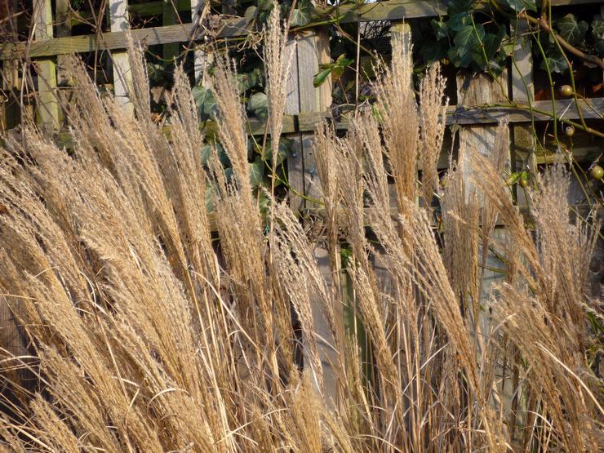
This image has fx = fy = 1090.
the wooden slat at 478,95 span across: 0.10 m.
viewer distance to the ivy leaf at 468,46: 2.10 m.
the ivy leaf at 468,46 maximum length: 0.09 m.
